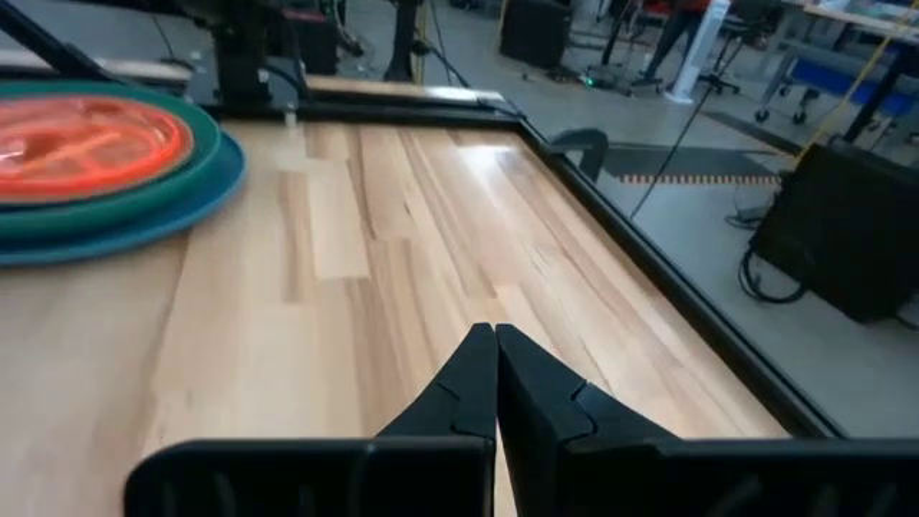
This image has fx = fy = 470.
How far must I push the gripper forward so the fingertips line up with the green plate at (52, 221)?
A) 19.0 cm
B) 9.8 cm
Answer:
A
Looking at the gripper, is the green plate at (52, 221) off to its left or its right?
A) left
B) right
Answer:
A
